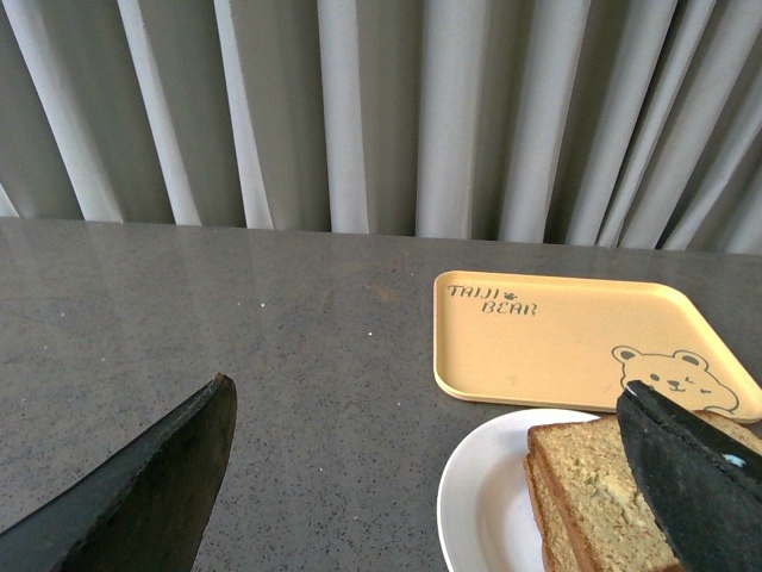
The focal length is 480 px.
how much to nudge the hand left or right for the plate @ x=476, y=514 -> 5.9cm right
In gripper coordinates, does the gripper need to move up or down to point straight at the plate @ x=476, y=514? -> down
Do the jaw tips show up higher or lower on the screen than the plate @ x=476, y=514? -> higher
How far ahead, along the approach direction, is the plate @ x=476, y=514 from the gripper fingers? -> 13.1cm
